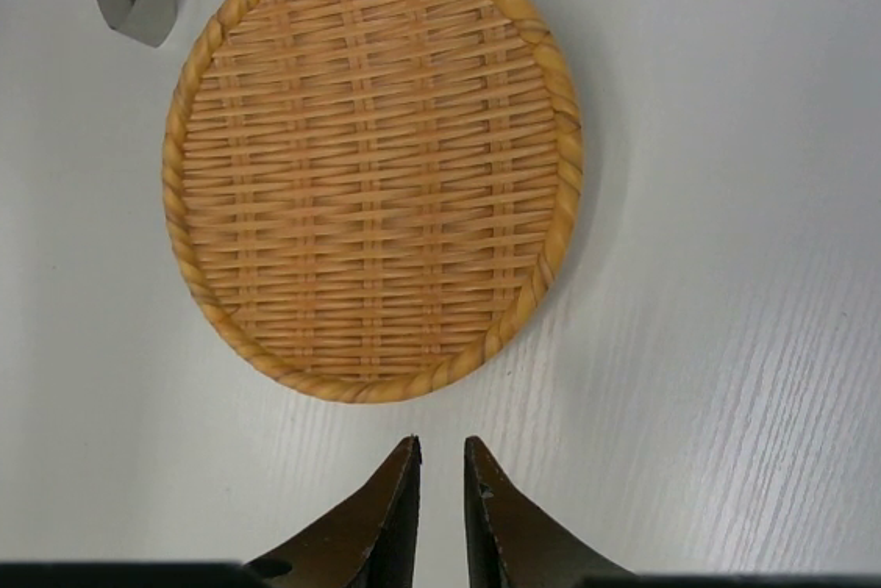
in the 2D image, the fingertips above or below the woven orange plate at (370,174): below
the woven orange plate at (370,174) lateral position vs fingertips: 29 mm left
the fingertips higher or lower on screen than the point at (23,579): higher
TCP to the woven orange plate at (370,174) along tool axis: 136 mm
